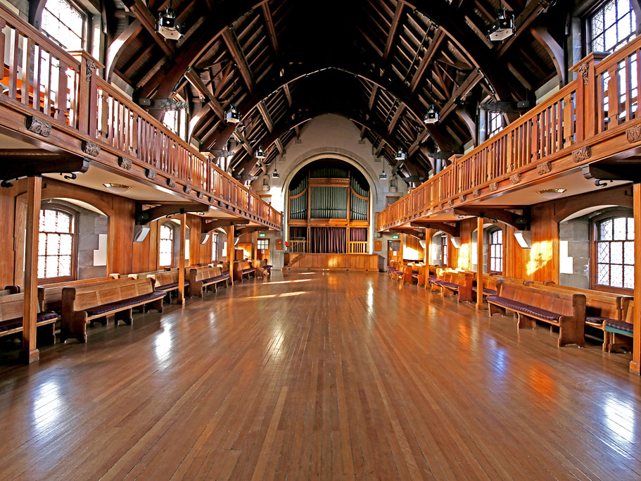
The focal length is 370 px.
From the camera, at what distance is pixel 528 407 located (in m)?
2.86

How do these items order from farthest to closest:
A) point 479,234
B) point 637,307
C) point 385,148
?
point 385,148 > point 479,234 > point 637,307

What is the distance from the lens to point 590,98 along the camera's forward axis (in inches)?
145

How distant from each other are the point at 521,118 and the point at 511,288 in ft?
10.3

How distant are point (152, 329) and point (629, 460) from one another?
5443mm

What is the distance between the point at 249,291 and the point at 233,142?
678cm

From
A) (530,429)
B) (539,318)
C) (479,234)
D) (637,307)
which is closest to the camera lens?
(530,429)

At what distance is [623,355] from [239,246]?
1700cm

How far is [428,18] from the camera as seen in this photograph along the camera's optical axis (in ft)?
29.6

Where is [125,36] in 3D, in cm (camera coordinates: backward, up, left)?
(-668, 371, 354)

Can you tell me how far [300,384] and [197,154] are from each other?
18.5ft

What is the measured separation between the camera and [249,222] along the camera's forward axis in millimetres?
12994

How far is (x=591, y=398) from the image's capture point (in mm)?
3045

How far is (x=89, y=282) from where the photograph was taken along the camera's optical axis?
6.53m

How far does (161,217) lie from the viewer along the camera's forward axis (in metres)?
9.16

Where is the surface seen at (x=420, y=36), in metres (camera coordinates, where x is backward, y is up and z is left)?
(-10.25, 5.69, -2.79)

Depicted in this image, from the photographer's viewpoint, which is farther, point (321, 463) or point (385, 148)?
point (385, 148)

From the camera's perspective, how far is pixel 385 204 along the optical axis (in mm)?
21028

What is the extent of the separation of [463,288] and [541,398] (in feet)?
19.4

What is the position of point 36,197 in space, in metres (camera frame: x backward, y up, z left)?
(-3.82, 0.45, 2.95)

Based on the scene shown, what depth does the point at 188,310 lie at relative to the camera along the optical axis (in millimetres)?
7276

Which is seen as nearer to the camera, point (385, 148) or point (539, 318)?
point (539, 318)
